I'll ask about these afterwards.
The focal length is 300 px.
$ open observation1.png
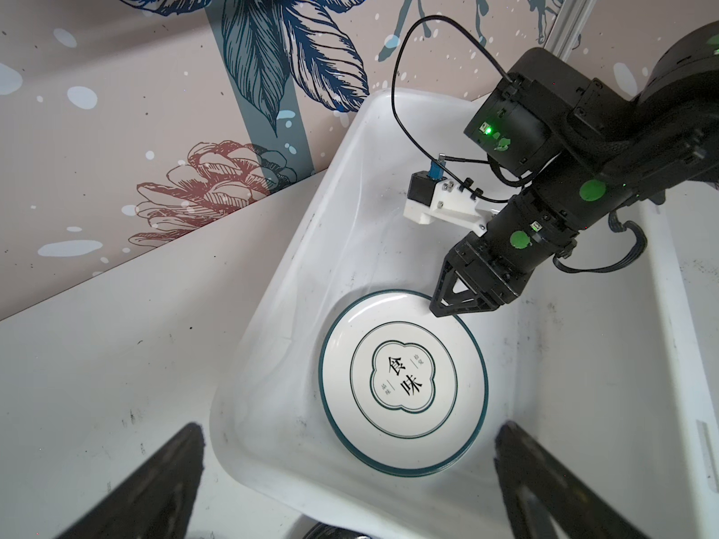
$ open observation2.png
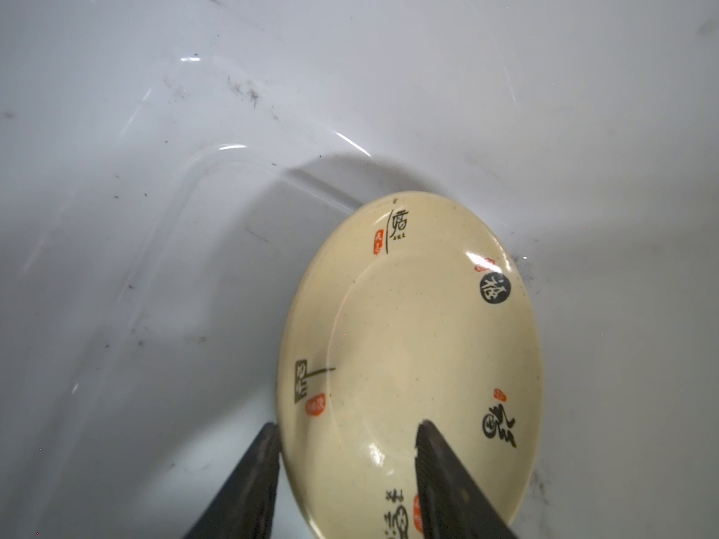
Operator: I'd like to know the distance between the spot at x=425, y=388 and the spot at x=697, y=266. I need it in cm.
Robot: about 15.0 cm
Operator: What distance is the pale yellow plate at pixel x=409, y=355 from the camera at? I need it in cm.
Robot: about 14.5 cm
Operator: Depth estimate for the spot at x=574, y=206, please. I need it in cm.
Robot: about 17.5 cm
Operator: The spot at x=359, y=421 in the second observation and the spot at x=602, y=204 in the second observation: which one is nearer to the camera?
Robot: the spot at x=359, y=421 in the second observation
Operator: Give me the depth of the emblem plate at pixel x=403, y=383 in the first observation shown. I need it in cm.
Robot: about 34.2 cm
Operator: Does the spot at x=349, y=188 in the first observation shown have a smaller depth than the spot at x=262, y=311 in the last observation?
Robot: nope
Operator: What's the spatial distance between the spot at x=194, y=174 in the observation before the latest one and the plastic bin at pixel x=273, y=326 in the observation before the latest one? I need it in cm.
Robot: about 30.4 cm
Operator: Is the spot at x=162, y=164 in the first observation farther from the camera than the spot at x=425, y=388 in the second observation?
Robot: yep
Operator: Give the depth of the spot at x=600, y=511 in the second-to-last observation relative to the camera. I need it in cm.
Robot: about 6.5 cm
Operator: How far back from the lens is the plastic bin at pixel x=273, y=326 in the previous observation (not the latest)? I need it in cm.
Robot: about 24.3 cm
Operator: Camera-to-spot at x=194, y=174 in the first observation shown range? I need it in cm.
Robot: about 42.6 cm
